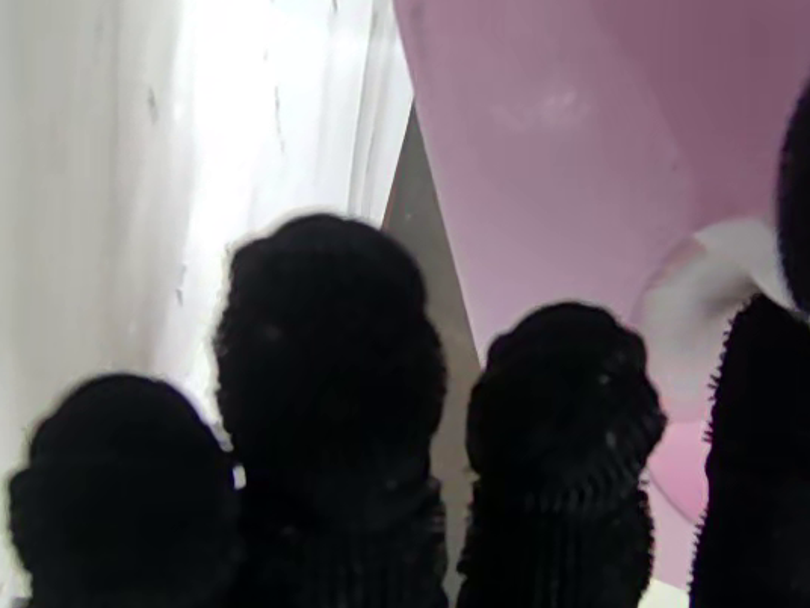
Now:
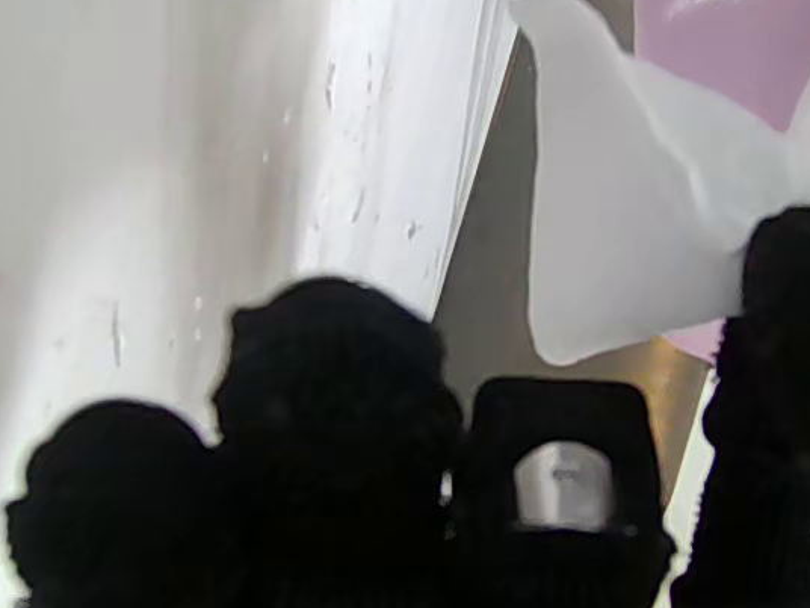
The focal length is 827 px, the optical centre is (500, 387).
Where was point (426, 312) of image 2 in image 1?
hidden
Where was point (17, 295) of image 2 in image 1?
out of view
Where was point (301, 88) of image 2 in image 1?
[147, 296]
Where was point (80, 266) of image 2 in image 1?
out of view
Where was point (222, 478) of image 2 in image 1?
on the gripper
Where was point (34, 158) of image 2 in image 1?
out of view
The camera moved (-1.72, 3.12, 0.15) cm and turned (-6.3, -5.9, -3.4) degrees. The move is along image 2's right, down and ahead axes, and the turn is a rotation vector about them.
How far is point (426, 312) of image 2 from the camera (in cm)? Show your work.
Match in image 1: hidden, so can't triangulate
Estimated depth ≈ 53.4 cm
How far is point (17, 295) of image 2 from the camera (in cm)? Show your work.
Match in image 1: out of view, so can't triangulate
Estimated depth ≈ 15.9 cm
